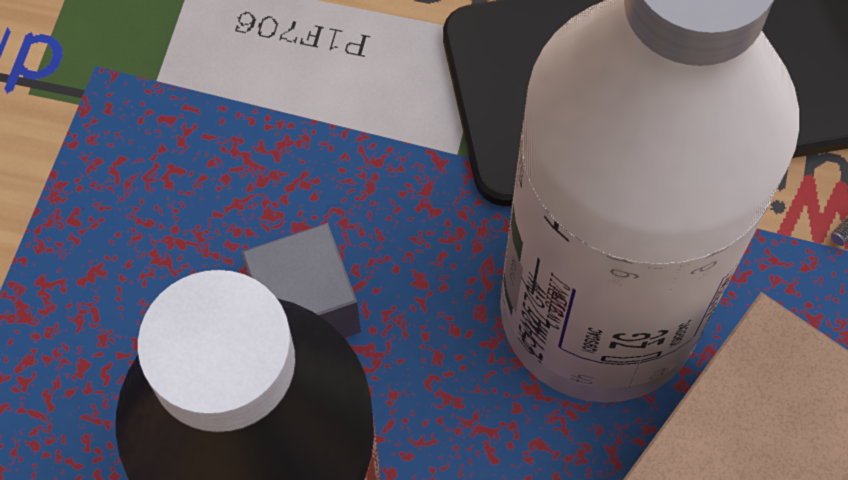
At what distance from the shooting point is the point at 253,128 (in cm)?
49.2

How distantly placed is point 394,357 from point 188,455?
0.530 feet

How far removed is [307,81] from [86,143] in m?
0.079

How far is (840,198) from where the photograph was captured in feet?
1.578

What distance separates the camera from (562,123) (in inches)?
13.00

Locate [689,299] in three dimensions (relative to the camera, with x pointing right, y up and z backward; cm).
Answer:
(7.0, -1.6, -37.7)

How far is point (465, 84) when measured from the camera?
1.604 feet

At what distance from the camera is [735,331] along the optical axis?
39.1cm

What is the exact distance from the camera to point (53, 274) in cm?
47.0

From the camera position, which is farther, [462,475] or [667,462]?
[462,475]

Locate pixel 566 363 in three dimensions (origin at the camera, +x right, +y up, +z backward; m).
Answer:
(0.043, -0.037, -0.428)

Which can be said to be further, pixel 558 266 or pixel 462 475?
pixel 462 475

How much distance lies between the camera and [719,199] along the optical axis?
0.327 metres

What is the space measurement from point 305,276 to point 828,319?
17.0 cm

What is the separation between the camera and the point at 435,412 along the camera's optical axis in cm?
45.1

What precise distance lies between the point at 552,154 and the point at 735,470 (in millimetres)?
104

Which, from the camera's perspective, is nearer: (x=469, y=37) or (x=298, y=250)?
(x=298, y=250)
